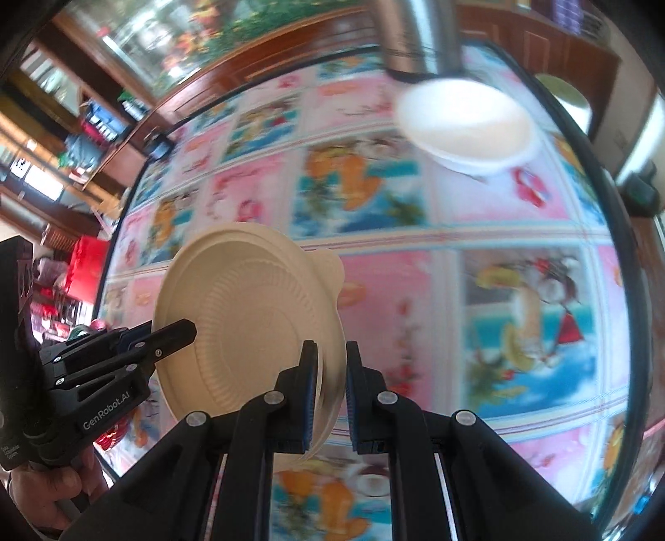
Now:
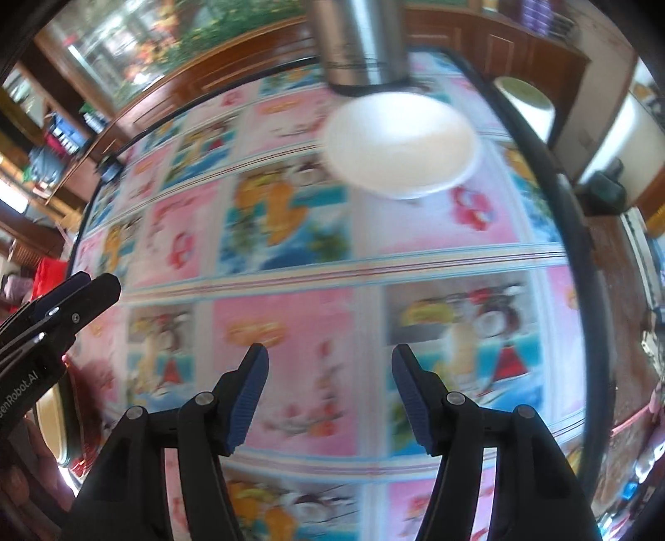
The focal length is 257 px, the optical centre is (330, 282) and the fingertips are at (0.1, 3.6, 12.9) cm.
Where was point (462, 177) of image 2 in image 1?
[523, 159]
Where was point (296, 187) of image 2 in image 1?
[369, 159]
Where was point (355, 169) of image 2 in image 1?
[430, 144]
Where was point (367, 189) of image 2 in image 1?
[440, 163]
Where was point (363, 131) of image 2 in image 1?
[431, 112]
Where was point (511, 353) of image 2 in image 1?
[570, 321]
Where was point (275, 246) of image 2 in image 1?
[351, 212]
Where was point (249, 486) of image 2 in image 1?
[309, 457]
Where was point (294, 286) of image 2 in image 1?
[373, 247]
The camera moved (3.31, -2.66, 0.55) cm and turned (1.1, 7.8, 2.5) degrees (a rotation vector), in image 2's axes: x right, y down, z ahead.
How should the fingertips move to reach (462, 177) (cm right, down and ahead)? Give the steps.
In image 1: (523, 159)
Lens distortion: too large to triangulate
Estimated depth ≈ 14.7 cm
Right of the camera ≈ 9.0 cm
Down from the camera ≈ -7.1 cm
From the fingertips = (right, down, depth) − fingertips = (9.0, -7.1, 14.7) − (0.1, 3.6, 12.9) = (8.9, -10.7, 1.8) cm
If I closed now, would that point be between the fingertips? no
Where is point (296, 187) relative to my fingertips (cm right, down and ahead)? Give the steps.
In image 1: (369, 159)
Lens distortion: too large to triangulate
Estimated depth ≈ 22.8 cm
Right of the camera ≈ -3.1 cm
Down from the camera ≈ -8.9 cm
From the fingertips = (right, down, depth) − fingertips = (-3.1, -8.9, 22.8) − (0.1, 3.6, 12.9) = (-3.2, -12.5, 9.9) cm
If I closed now, would that point be between the fingertips? no
